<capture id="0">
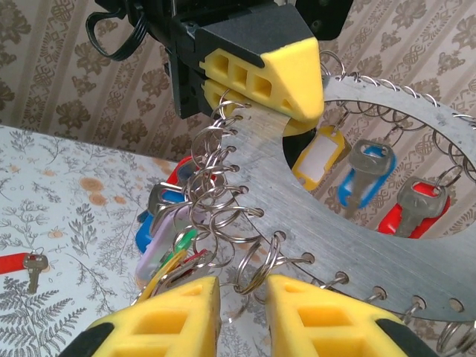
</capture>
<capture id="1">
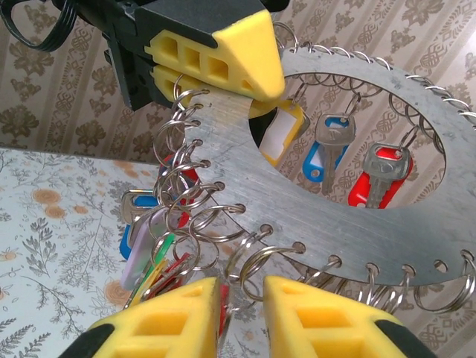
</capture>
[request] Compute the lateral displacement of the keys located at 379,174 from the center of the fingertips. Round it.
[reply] 7 centimeters right, roughly.
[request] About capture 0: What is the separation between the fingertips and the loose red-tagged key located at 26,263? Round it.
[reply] roughly 35 centimeters
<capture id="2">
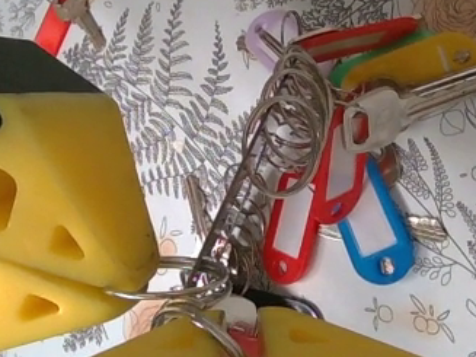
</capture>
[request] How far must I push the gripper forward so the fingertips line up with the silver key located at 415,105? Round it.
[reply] Roughly 10 centimeters ahead of the tips.
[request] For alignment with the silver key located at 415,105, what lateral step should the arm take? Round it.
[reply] It's 6 centimeters right.
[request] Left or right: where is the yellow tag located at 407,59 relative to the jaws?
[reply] From what I can see, right.
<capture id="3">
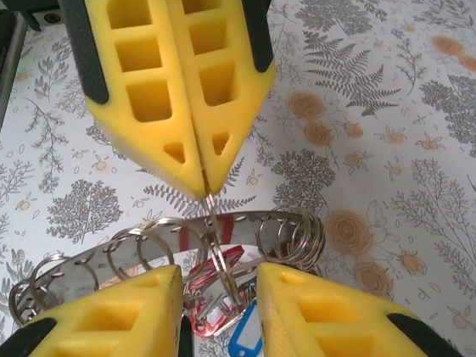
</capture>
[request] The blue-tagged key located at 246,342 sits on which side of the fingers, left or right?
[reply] The blue-tagged key located at 246,342? right.
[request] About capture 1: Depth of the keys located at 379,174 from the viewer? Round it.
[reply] I'd say 16 centimeters.
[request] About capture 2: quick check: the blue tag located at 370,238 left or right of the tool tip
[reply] Pretty sure it's right.
